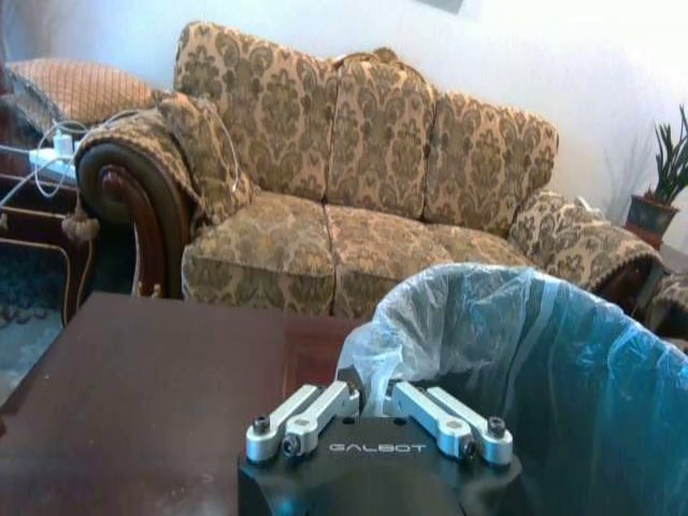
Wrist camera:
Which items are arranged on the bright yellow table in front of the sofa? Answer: The table in front of the sofa is not bright yellow but dark reddish-brown.
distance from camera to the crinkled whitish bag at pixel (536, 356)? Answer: about 0.29 m
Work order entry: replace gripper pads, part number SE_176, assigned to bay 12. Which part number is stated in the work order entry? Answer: SE_176
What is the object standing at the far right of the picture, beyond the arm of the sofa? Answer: It is a potted plant with long, narrow green leaves.
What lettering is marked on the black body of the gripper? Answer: The word GALBOT
